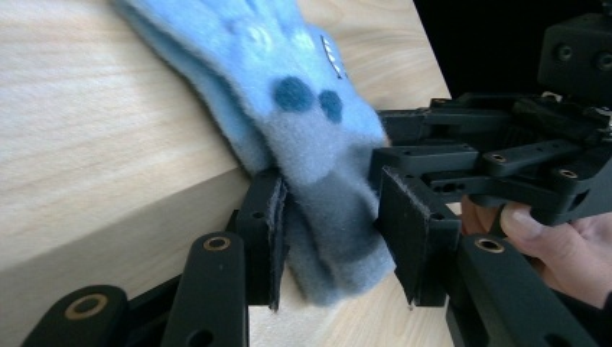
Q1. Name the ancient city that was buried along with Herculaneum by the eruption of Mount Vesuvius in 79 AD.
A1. The city was Pompeii.

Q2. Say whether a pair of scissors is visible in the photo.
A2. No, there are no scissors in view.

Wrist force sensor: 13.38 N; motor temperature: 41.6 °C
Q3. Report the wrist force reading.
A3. 13.38 N

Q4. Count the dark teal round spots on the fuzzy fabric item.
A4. There are two dark teal round spots.

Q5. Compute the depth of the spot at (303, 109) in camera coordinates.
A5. 0.089 meters

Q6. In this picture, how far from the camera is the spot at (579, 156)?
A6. 0.118 meters

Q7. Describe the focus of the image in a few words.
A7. Slightly soft and grainy

